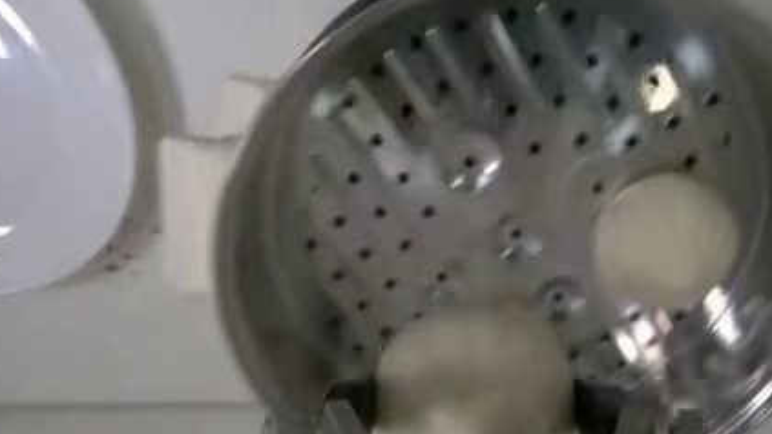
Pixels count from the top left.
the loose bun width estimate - 3.0 in
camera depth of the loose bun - 12.3 in
